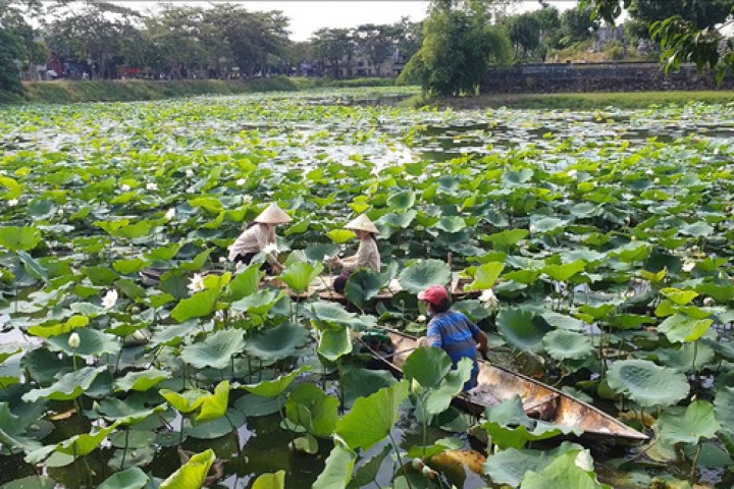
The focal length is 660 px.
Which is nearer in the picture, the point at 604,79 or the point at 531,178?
the point at 531,178

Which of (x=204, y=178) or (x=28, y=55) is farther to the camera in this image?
(x=28, y=55)

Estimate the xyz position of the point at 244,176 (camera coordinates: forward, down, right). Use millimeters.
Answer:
(8797, -902, -1634)

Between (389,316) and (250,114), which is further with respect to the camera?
(250,114)

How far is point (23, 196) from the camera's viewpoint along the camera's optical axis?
28.5 ft

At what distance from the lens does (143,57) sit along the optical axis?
4056 cm

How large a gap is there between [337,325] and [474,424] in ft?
2.94

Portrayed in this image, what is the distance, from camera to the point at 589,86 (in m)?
29.9

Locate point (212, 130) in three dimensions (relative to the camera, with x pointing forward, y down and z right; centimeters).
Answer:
(1805, -310, -421)

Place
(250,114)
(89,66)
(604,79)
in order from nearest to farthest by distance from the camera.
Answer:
(250,114) < (604,79) < (89,66)

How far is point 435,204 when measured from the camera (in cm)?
746

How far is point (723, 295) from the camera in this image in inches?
160

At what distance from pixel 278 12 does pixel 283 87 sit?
10687 millimetres

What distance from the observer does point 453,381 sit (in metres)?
2.92

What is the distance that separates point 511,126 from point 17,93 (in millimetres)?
21807

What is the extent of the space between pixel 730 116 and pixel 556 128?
6.08 m

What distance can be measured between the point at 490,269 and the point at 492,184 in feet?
12.4

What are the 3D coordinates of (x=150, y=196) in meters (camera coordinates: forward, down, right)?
(8.05, -0.59, -2.64)

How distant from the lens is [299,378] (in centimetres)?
405

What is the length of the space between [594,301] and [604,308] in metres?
0.96

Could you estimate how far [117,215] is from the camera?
24.8 feet

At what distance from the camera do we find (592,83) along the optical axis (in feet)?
98.1

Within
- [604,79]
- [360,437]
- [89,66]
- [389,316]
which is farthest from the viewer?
[89,66]
